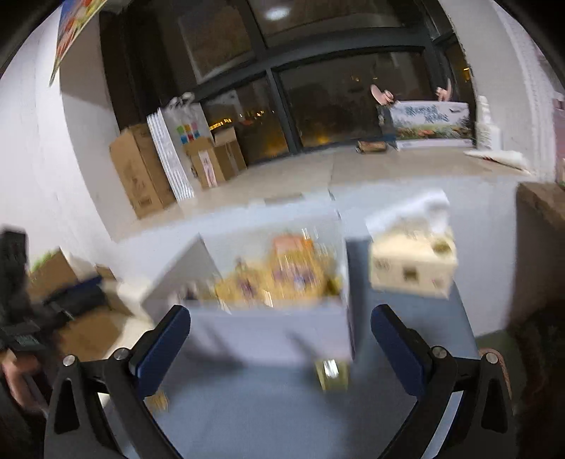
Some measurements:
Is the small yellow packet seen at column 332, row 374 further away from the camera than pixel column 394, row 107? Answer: no
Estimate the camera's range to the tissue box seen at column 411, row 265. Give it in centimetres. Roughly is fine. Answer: 26
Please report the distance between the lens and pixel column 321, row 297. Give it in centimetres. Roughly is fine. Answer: 23
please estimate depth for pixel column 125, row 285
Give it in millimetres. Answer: 869
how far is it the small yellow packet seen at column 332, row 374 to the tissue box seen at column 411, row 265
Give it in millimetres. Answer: 178
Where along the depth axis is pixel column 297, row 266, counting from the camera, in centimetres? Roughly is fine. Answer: 25
